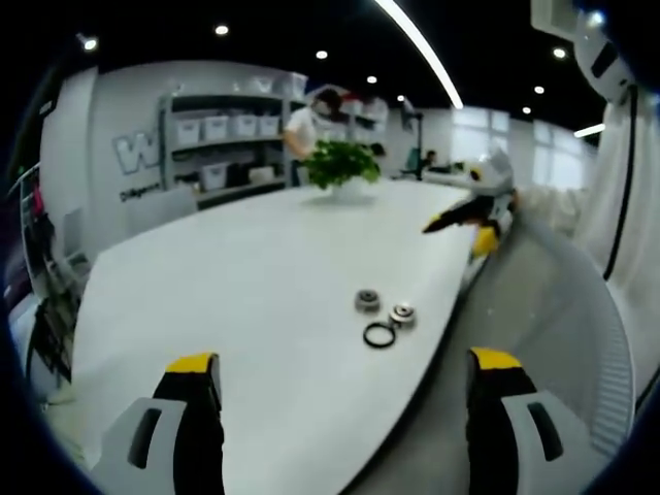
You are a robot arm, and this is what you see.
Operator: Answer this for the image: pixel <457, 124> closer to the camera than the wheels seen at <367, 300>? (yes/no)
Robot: No
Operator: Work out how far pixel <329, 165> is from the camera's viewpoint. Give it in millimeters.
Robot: 920 mm
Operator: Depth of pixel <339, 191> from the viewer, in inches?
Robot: 39.5 in
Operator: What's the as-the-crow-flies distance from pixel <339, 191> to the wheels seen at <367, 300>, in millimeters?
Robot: 765 mm
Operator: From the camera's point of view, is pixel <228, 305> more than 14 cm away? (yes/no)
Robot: Yes
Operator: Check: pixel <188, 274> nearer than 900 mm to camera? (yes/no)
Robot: Yes
